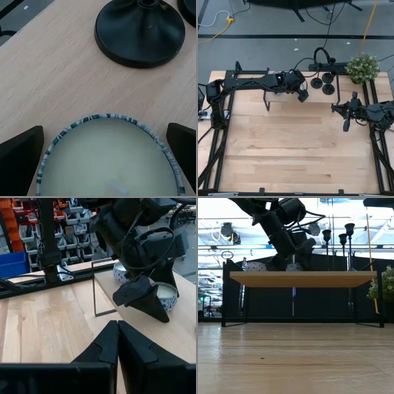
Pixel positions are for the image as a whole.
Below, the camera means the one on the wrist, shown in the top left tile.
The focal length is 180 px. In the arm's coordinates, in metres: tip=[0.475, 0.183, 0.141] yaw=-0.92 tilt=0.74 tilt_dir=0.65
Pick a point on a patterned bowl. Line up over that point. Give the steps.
Patterned bowl: at (109, 158)
Spot straight below the gripper: (104, 130)
Offset right in the picture ≈ 0.000 m
Offset up in the picture ≈ -0.019 m
Picture right, in the arm's axes = (cos(yaw), sin(yaw)) = (cos(-0.92), sin(-0.92)) = (0.606, -0.796)
Picture up, in the arm's axes = (-sin(yaw), cos(yaw)) = (0.796, 0.606)
Move = offset right * picture right + offset up * picture up = 0.000 * (0.606, -0.796) + (-0.019) * (0.796, 0.606) = (-0.015, -0.012) m
New position = tip + move = (0.475, 0.183) + (-0.015, -0.012) = (0.460, 0.171) m
Length of the move = sqrt((-0.015)^2 + (-0.012)^2) = 0.019 m
Already lined up (within 0.02 m)? 0.019 < 0.02, so yes
